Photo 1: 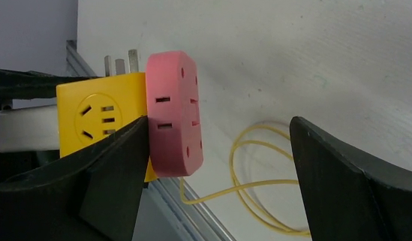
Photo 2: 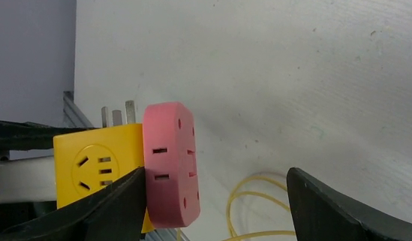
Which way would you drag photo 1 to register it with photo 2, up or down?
down
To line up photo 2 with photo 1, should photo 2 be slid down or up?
up
